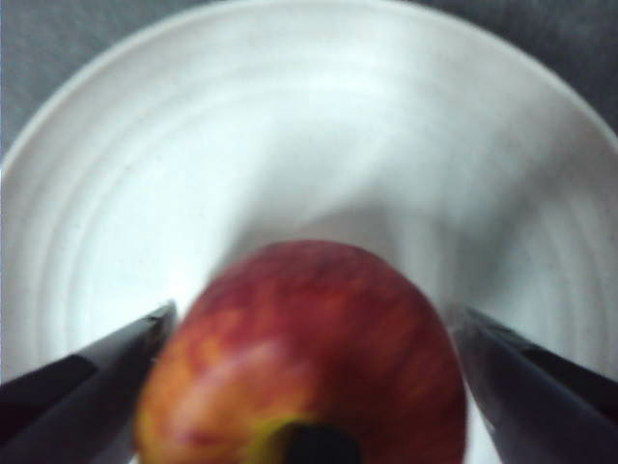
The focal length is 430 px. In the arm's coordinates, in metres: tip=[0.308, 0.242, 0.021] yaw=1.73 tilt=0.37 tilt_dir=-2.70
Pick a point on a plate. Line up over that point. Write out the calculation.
Plate: at (380, 126)
Going straight down, the gripper lands at: (316, 314)
Offset right in the picture ≈ 0.019 m
Offset up in the picture ≈ 0.057 m
Picture right, in the arm's axes = (cos(yaw), sin(yaw)) = (cos(1.73), sin(1.73)) = (-0.159, 0.987)
Picture up, in the arm's axes = (-sin(yaw), cos(yaw)) = (-0.987, -0.159)
Move = offset right * picture right + offset up * picture up = 0.019 * (-0.159, 0.987) + 0.057 * (-0.987, -0.159) = (-0.059, 0.010) m
Target = tip + move = (0.308, 0.242) + (-0.059, 0.010) = (0.249, 0.252) m
Distance to move = sqrt((-0.059)^2 + 0.010^2) = 0.060 m
Already lined up (within 0.02 m)? 0.060 >= 0.02, so no
